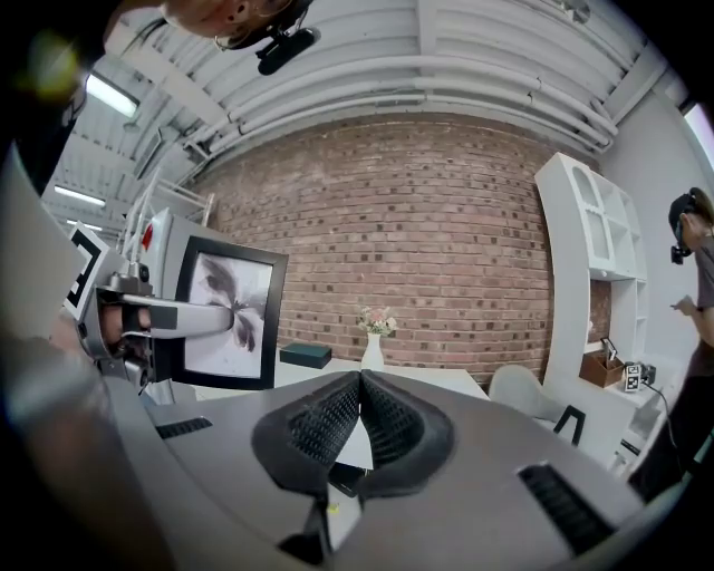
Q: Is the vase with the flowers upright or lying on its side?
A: Upright
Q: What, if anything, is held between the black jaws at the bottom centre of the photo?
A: The black jaws don't appear to be holding anything.
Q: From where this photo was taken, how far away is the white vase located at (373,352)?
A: roughly 73.2 centimetres
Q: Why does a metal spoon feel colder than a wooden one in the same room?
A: Metal conducts heat away from your hand faster than wood does.
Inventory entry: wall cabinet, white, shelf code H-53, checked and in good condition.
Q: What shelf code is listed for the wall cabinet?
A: H-53
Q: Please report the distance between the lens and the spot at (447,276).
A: roughly 86.8 centimetres
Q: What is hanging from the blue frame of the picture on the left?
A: The picture's frame is black, not blue, and nothing can be seen hanging from it.
